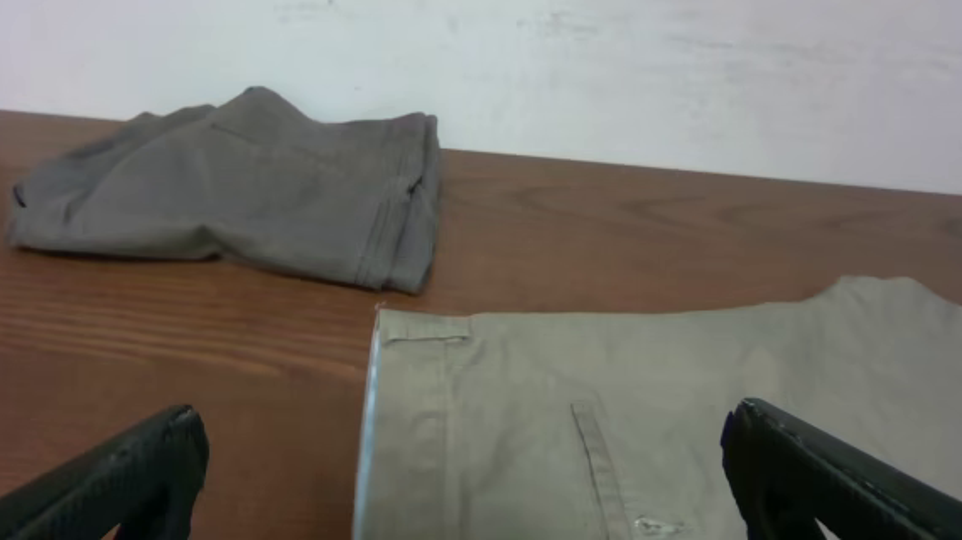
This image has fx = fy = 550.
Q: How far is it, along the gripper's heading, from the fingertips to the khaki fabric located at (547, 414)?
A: 15.9 centimetres
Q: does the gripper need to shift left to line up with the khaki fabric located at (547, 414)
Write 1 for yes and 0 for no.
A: 0
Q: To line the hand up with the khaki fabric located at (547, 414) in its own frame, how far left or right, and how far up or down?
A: right 4.5 centimetres, then down 14.9 centimetres
